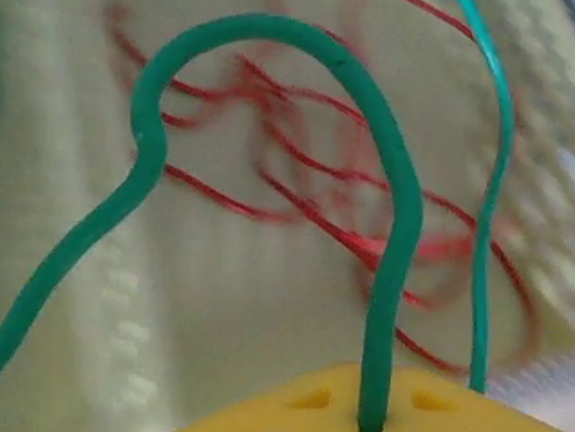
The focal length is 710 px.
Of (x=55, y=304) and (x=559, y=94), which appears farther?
(x=559, y=94)

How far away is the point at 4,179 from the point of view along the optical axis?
257mm

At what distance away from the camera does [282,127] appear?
0.31 meters

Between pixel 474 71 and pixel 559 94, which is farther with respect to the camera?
pixel 474 71

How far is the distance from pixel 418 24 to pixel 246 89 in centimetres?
12.2

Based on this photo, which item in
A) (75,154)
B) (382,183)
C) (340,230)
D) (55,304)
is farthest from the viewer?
(382,183)

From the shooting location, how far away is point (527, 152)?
322 mm

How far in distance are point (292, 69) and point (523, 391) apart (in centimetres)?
18.6

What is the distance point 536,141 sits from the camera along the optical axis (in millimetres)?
317

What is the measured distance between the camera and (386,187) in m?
0.32

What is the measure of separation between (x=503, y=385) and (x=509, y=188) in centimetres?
15.3

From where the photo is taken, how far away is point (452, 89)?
0.37m

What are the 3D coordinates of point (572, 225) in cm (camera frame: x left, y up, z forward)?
(-12.5, -0.4, 30.2)

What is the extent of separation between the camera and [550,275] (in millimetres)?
317

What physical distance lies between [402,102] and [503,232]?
0.08m

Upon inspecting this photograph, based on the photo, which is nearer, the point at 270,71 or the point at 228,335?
the point at 228,335

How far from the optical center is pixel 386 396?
0.08 metres

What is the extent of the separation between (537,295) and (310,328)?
116 millimetres

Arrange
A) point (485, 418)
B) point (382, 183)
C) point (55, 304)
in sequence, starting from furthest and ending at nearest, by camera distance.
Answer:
point (382, 183), point (55, 304), point (485, 418)

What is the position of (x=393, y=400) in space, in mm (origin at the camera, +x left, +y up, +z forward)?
(-12, -21, 81)

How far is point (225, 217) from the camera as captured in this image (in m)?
0.28

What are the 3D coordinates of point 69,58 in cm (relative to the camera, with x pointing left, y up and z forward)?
(5.8, 4.2, 19.5)

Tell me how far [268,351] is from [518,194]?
0.468ft
